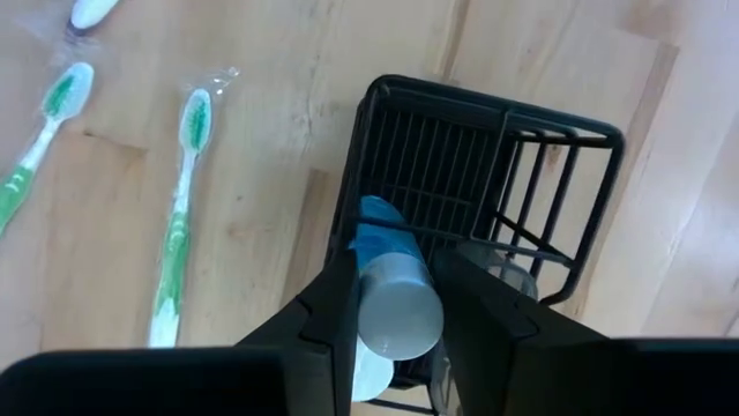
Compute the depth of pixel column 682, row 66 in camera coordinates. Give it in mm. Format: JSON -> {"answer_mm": 194}
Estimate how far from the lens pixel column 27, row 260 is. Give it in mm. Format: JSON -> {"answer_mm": 207}
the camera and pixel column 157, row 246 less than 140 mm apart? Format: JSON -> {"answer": false}
